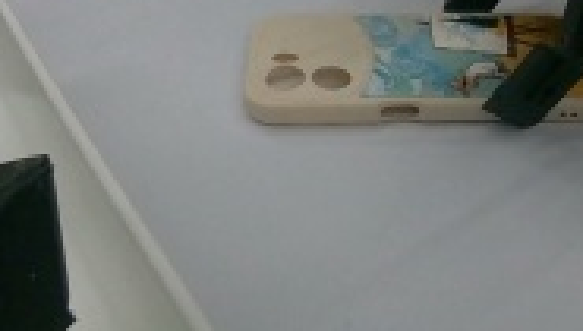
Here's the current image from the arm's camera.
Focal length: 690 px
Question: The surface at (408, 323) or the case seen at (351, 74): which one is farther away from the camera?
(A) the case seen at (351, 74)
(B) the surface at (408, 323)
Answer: A

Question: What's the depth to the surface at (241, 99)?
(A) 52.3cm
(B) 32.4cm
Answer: B

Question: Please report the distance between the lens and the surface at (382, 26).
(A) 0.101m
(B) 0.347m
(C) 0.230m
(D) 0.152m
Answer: B

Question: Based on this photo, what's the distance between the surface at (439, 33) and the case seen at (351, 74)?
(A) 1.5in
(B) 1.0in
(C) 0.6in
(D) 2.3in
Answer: D

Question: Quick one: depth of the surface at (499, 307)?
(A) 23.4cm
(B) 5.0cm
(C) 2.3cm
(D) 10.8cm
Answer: A

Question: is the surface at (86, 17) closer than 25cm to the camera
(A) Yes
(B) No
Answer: B

